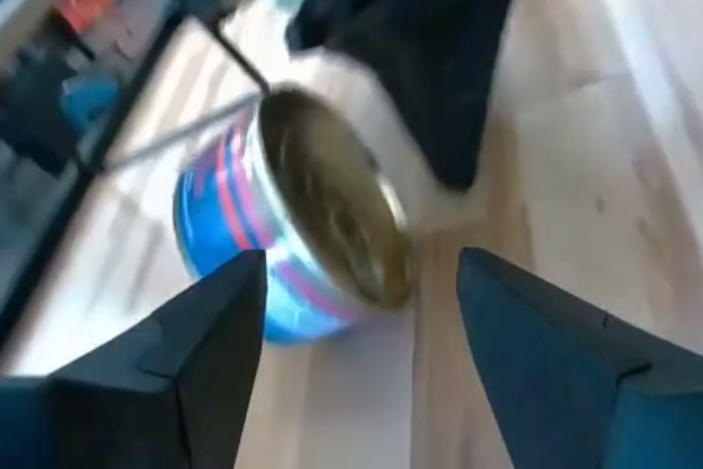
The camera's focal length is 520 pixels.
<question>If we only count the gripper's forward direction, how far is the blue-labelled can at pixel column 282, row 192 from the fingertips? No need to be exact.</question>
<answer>About 4 cm.</answer>
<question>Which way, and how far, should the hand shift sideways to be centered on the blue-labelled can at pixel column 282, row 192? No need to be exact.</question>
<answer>2 cm left.</answer>
